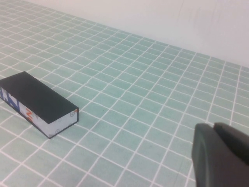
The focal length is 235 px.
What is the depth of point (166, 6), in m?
0.728
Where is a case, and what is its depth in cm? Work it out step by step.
Pixel: (37, 103)
Opposite edges: (24, 117), (49, 88)
Size in pixels = sqrt((49 - 24)^2 + (117 - 88)^2) = 38 px
Actual size: about 7.3 cm
Distance from the camera = focal length * actual size / size in pixels = 235 * 7.3 / 38 = 45.1 cm
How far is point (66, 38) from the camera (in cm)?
74.7
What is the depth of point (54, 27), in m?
0.795
